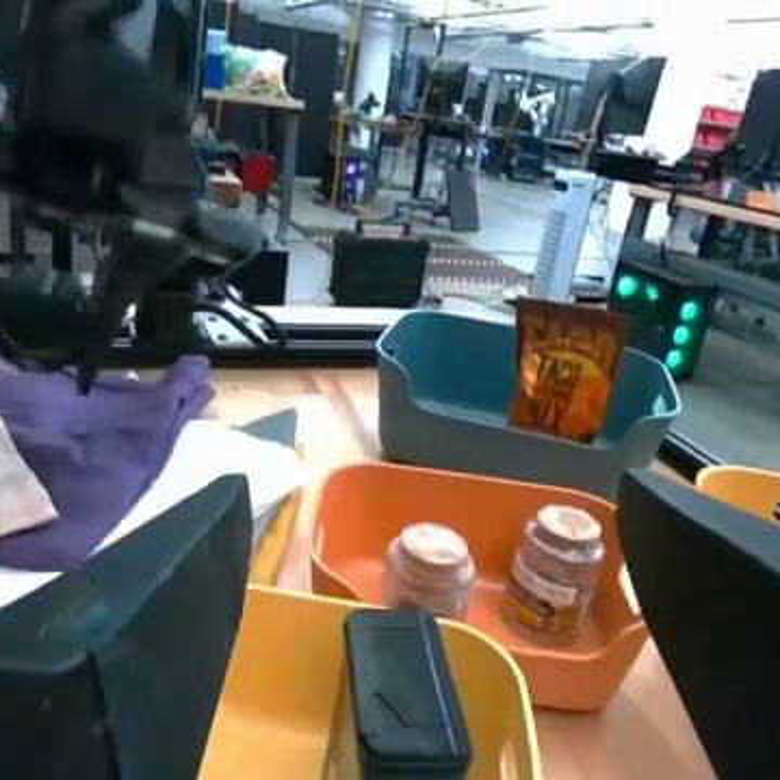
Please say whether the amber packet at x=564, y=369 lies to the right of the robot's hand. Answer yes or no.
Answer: Yes.
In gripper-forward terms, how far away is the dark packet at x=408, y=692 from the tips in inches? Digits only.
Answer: 2.4
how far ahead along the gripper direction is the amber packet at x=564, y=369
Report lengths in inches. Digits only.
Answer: 14.5
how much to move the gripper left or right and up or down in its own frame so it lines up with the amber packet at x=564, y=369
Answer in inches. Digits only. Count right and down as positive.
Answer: (5.0, 4.0)
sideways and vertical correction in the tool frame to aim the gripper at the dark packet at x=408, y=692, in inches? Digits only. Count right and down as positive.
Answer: (0.1, 3.7)
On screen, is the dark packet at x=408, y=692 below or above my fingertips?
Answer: Below.
